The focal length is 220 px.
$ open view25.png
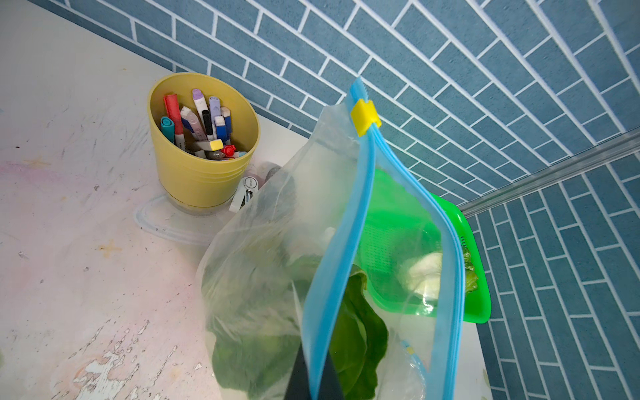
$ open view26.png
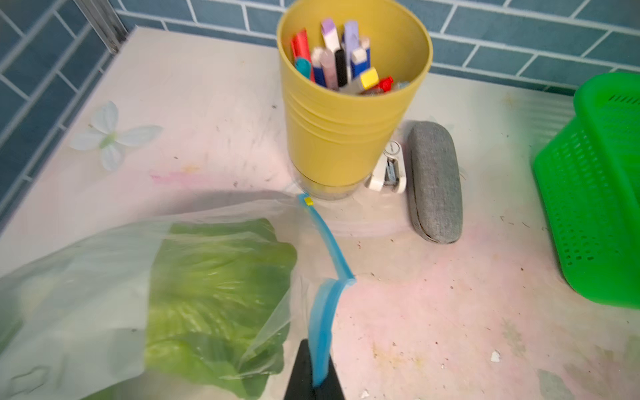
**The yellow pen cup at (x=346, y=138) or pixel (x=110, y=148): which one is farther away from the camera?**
pixel (x=110, y=148)

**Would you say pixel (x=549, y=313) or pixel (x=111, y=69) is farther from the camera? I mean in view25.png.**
pixel (x=549, y=313)

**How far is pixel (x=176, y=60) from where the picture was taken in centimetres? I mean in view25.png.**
42.5 centimetres

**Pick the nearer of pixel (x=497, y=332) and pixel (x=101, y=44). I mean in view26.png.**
pixel (x=497, y=332)

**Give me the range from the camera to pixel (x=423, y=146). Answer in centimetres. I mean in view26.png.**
29.2 centimetres

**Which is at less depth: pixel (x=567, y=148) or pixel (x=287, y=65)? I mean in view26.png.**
pixel (x=287, y=65)

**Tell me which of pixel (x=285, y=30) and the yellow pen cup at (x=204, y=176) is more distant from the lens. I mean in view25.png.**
pixel (x=285, y=30)

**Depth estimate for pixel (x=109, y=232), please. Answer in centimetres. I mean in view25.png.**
29.7 centimetres

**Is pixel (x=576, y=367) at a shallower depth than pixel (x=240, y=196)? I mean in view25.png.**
no

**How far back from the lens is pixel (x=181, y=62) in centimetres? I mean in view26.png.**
37.3 centimetres

